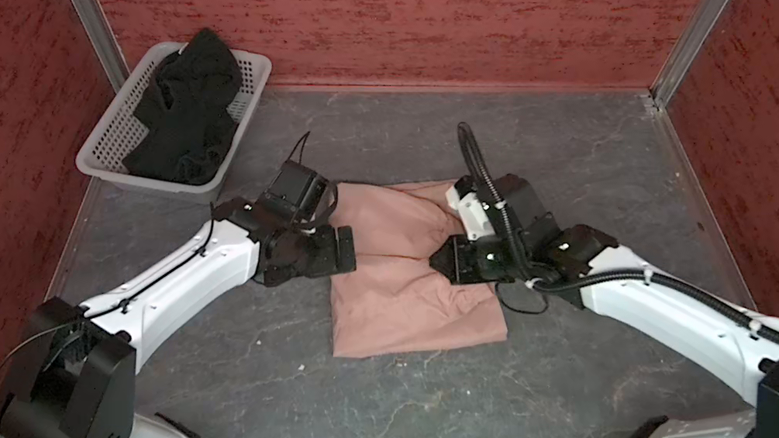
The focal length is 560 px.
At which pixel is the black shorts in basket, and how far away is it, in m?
(200, 79), 1.130 m
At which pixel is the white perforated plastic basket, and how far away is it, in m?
(253, 68), 1.167 m
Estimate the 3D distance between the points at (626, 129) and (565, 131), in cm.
13.3
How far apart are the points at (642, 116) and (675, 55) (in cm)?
14.2
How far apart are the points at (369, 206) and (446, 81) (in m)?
0.412
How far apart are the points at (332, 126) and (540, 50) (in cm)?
46.7
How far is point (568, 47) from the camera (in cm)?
117.7
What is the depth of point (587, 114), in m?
1.210
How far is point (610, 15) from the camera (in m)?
1.115
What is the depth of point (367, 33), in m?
1.152
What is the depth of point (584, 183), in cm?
109.2
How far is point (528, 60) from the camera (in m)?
1.206
